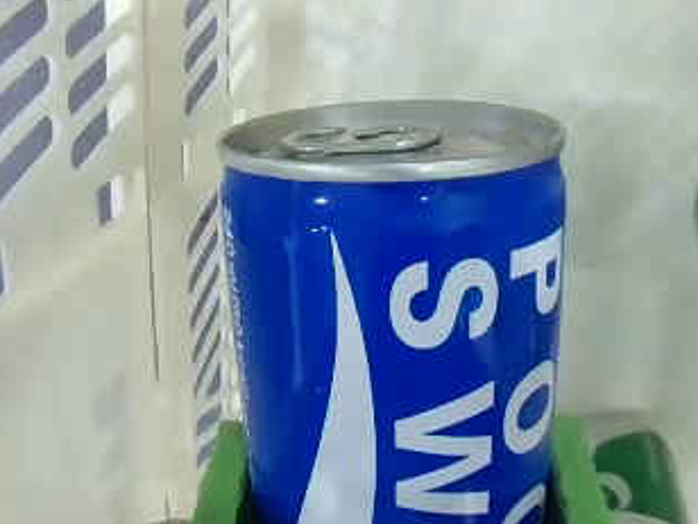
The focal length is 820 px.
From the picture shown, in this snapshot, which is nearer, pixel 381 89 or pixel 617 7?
pixel 617 7

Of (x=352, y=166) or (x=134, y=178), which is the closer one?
(x=352, y=166)

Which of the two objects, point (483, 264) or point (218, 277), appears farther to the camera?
point (218, 277)

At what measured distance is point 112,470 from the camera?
188 mm

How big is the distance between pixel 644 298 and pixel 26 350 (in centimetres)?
20.0

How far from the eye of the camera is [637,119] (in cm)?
24.5

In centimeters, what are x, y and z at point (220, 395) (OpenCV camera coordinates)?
(-4.1, 4.4, 26.3)

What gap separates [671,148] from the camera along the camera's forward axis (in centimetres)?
24.5

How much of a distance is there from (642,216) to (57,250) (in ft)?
0.602

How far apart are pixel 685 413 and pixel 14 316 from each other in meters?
0.232

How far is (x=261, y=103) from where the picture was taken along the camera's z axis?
0.266 meters

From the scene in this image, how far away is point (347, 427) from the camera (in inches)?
4.27

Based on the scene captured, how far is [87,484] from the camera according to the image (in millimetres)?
175

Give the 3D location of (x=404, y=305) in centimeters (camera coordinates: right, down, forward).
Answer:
(0.7, 0.5, 10.3)

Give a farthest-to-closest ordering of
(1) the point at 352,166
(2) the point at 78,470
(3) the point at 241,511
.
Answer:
1. (2) the point at 78,470
2. (3) the point at 241,511
3. (1) the point at 352,166

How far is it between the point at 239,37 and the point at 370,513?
0.165 m

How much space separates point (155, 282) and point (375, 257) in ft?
0.369

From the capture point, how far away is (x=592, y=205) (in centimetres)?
25.8

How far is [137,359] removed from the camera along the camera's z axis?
0.196 meters

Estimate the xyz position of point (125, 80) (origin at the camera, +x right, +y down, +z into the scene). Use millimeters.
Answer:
(-48, -39, 170)

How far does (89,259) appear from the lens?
16.7 centimetres

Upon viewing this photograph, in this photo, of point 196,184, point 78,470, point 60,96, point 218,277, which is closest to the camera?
point 60,96

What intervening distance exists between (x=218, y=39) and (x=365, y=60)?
0.057 m
